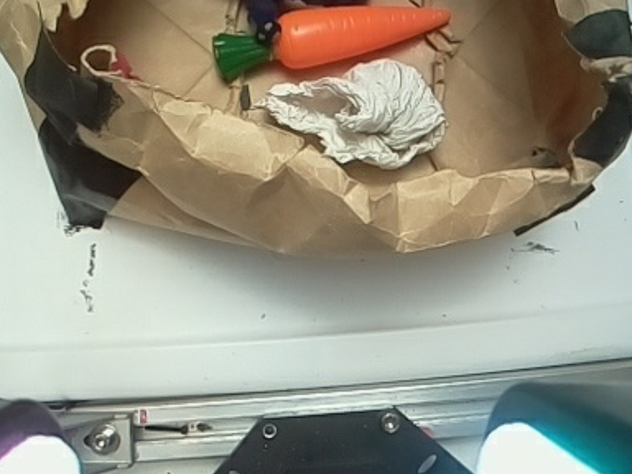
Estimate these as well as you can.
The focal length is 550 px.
Operator: Give me the depth of the spot at (x=38, y=356). A rough figure will do.
Robot: 11 inches
Operator: Give me the depth of the carrot at (x=356, y=32). A rough figure will do.
Robot: 11 inches
Operator: Give me the depth of the spot at (x=81, y=404). A rough figure will do.
Robot: 11 inches
Operator: Give me the depth of the spot at (x=142, y=28). A rough figure will do.
Robot: 11 inches
